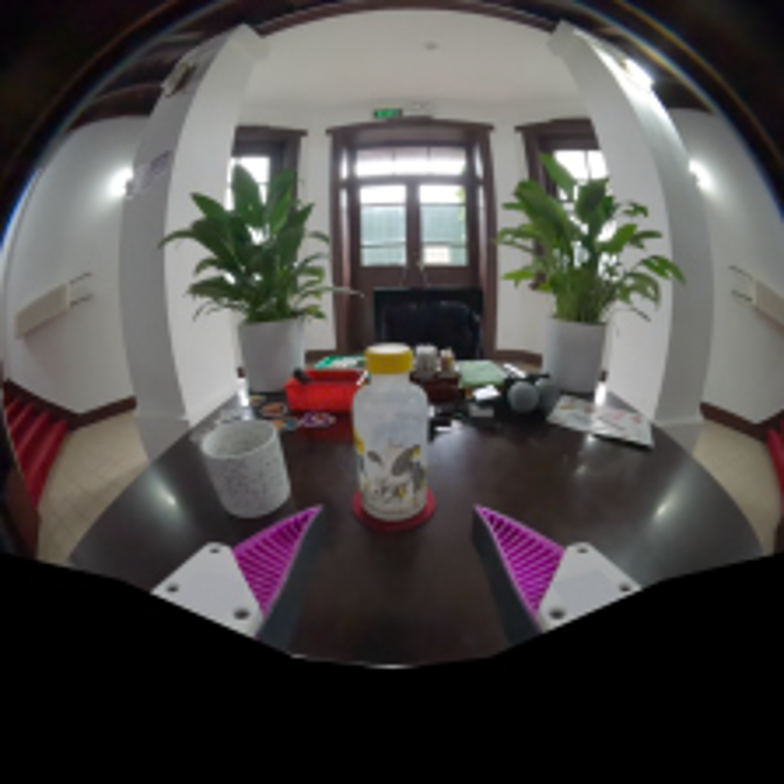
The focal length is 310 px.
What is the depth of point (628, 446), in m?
0.37
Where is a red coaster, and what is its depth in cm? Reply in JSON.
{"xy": [358, 509], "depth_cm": 30.0}
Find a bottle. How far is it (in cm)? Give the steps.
Location: (390, 414)
Edge pixels: (355, 432), (425, 432)
Size in the image = 425 - 355 = 70 px
True size ≈ 6.0 cm
Depth = focal length × true size / size in the image = 310 × 6.0 / 70 = 26.6 cm
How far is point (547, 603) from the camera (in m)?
0.06
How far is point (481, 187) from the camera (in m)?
2.73
